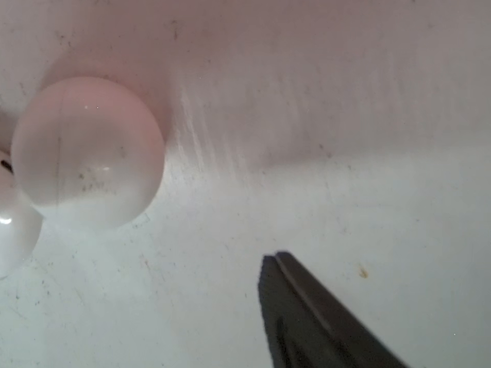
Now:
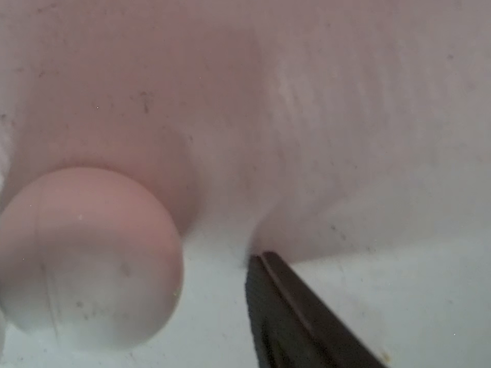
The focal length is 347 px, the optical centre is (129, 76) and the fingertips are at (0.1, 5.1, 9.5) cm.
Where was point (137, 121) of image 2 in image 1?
[167, 45]
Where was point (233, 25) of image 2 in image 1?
out of view
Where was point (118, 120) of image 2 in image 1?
[153, 43]
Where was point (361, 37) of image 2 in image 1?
out of view
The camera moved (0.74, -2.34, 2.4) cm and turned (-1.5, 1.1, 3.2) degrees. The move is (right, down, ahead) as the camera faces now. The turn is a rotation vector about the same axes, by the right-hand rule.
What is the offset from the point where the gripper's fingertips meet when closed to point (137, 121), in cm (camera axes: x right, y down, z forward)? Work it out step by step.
Same point in image 1: (167, 45)
Lens distortion: small
With the camera's turn undone = (167, 45) rotated by (1.5, -1.1, -3.2) degrees = (158, 34)
Parallax in y = 34 - 121 = -87 px
Pixels from centre = 34 - 76 = -42 px
Depth = (focal length * move down - pixels from centre * move ahead) / parallax = (347 * (-2.34) - (-42) * 2.4) / (-87) = (-811.98 - (-100.8)) / (-87) = -711.18 / (-87) = 8.2 cm
Right of the camera = (x - centre x) * depth / focal length = (137 - 129) * 8.2 / 347 = 0.2 cm
Down from the camera = (y - centre y) * depth / focal length = (121 - 76) * 8.2 / 347 = 1.1 cm
From the fingertips = (right, down, depth) - fingertips = (0.2, 1.1, 8.2) - (0.1, 5.1, 9.5) = (0.1, -4.0, -1.3) cm
Would closing now pinch that exact spot? no
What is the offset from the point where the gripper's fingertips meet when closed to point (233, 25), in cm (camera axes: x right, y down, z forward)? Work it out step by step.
Same point in image 1: out of view, so can't triangulate
Depth by eye ≈ 7.8 cm
Right of the camera = (x - centre x) * depth / focal length = (233 - 129) * 7.8 / 347 = 2.3 cm
Down from the camera = (y - centre y) * depth / focal length = (25 - 76) * 7.8 / 347 = -1.1 cm
From the fingertips = (right, down, depth) - fingertips = (2.3, -1.1, 7.8) - (0.1, 5.1, 9.5) = (2.2, -6.2, -1.7) cm
Would closing now pinch that exact spot? no
